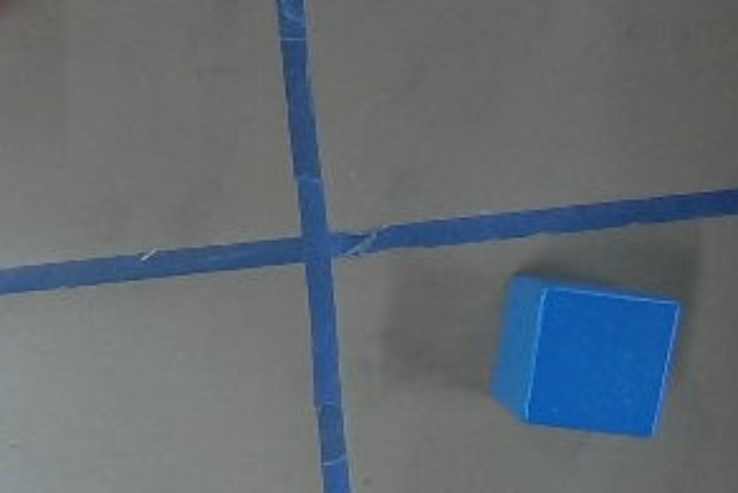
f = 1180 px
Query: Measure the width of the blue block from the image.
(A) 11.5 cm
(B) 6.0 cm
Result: B
